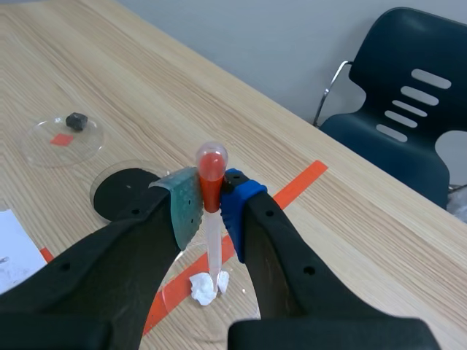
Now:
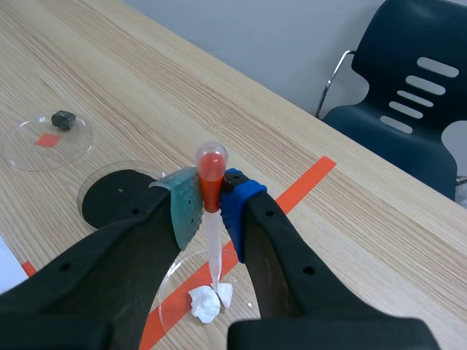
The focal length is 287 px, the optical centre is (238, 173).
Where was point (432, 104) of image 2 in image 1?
[426, 114]
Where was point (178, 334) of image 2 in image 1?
[179, 314]
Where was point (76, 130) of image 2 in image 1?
[88, 131]
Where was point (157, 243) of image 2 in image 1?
on the gripper
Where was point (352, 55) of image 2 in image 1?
[349, 66]
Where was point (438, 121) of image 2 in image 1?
[432, 130]
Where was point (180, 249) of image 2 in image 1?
on the gripper
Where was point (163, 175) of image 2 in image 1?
[167, 174]
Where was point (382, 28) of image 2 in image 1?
[378, 41]
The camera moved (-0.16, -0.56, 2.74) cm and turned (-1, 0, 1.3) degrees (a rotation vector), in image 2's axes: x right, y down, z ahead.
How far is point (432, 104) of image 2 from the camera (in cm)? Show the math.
Same point in image 1: (426, 114)
Lens distortion: small
Corrected for the turn = (426, 114) rotated by (1, 0, -1.3) degrees = (425, 104)
Disparity in x = 425 - 432 = -7 px, too small to triangulate
Depth: about 83.8 cm
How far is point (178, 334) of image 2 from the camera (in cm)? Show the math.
Same point in image 1: (179, 314)
Lens distortion: small
Corrected for the turn = (179, 314) rotated by (1, 0, -1.3) degrees = (183, 309)
Disparity in y = 309 - 334 = -25 px
Pixels from centre = 309 - 173 = 136 px
Depth = (focal length * move down - pixels from centre * move ahead) / disparity = (287 * (-0.56) - 136 * 2.74) / (-25) = (-160.72 - 372.64) / (-25) = -533.36 / (-25) = 21.3 cm
